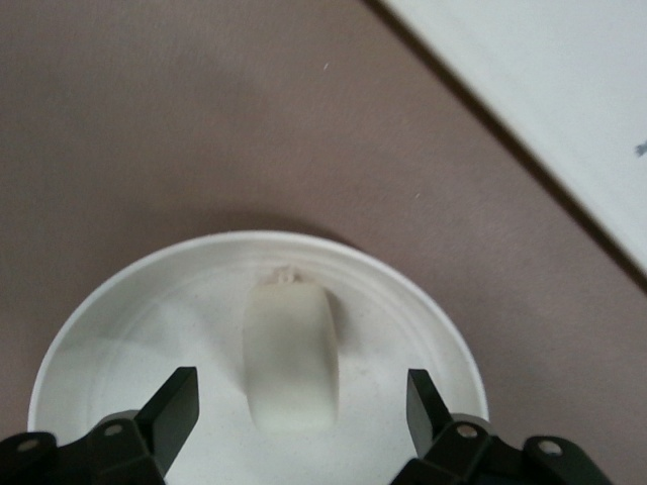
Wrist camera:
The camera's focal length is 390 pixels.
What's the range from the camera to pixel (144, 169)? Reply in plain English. 16.3 cm, roughly.
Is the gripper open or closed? The gripper is open, with its two fingers apart.
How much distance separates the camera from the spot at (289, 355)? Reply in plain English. Maybe 16.4 cm.
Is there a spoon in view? No, there isn't.
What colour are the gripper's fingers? Black.
